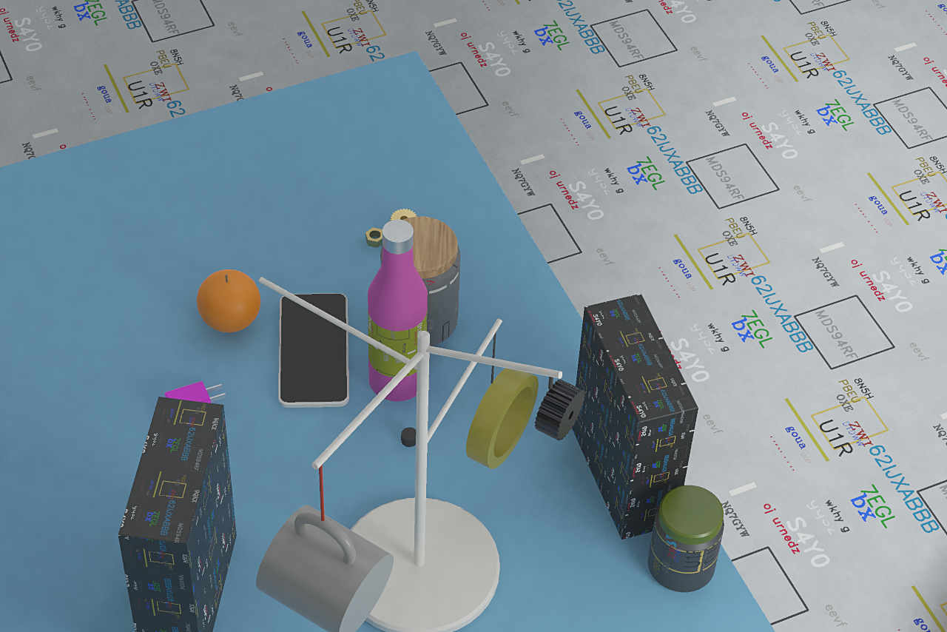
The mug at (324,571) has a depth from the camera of one hundred seventy-six centimetres.
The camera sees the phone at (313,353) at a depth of two hundred twenty-one centimetres.
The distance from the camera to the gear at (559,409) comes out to one hundred seventy-two centimetres.
